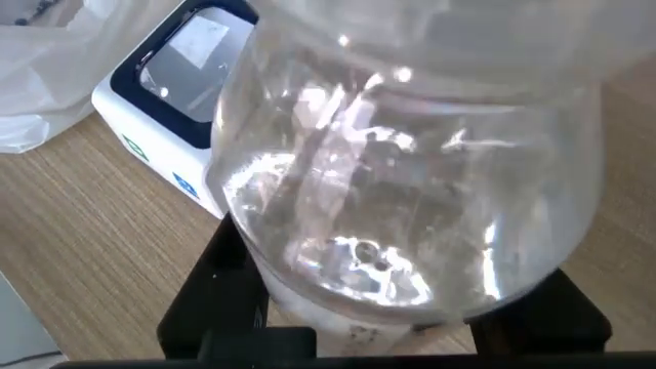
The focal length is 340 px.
If I'm looking through this camera, how far away is pixel (35, 107)? Reply in plain English.
=> The camera is separated from pixel (35, 107) by 22.1 cm.
Is the camera more than 9 cm away from pixel (23, 95)?
=> Yes
From this vantage point, how far off is pixel (652, 182)? Reply in plain English.
=> Measured from the camera, pixel (652, 182) is 22.1 cm away.
How far back from the lens is pixel (161, 218)? Reply in plain English.
=> Pixel (161, 218) has a depth from the camera of 21.3 cm.
What's the spatial distance between pixel (35, 107) and pixel (652, 182)? Reply in plain English.
=> Between pixel (35, 107) and pixel (652, 182), the distance is 41.4 cm.
What's the distance to pixel (121, 277) from the camera position? Reply in plain English.
=> From where the picture was taken, pixel (121, 277) is about 19.8 cm away.
Say the depth of pixel (141, 281). Reply in plain English.
=> The estimated depth of pixel (141, 281) from the camera is 19.6 cm.
